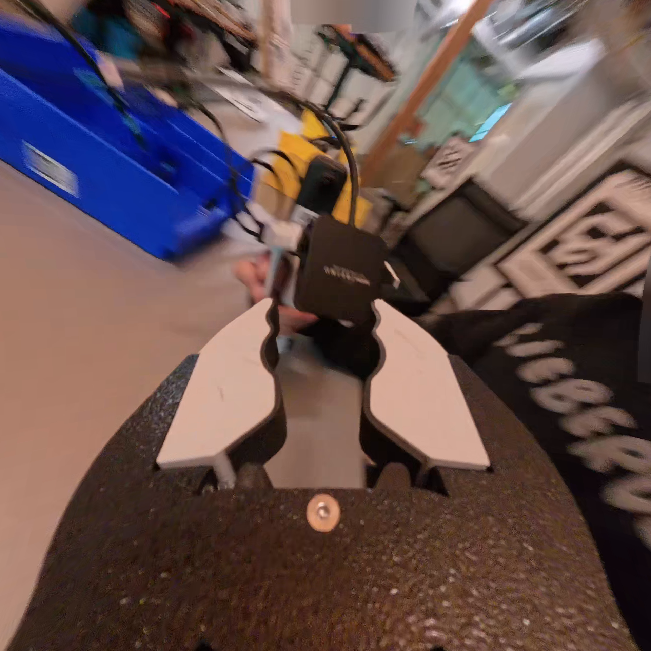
Where along the depth axis is the black HDMI plug at pixel 341,271, counting from the camera? Answer in a sentence.
That's 6.7 inches.
Where along the depth axis is the spot at pixel 103,359, counting from the camera? Answer in a sentence.
That's 9.4 inches.
Where along the depth axis is the table at pixel 88,317, counting from the camera? Answer in a sentence.
That's 10.0 inches.
Where along the depth axis is the spot at pixel 551,279, counting from the camera? Answer in a sentence.
That's 24.6 inches.
Where along the depth axis is the spot at pixel 11,296, counting from the camera? Answer in a sentence.
That's 9.0 inches.
Where along the depth axis is the blue crate at pixel 105,158, counting from the camera? Answer in a sentence.
That's 10.7 inches.
Looking at this photo, what's the depth of the spot at pixel 381,398? Tell me briefly.
Approximately 3.0 inches.
How far away from the viewer does the spot at pixel 533,12 sit? Answer in a sentence.
That's 116.6 inches.
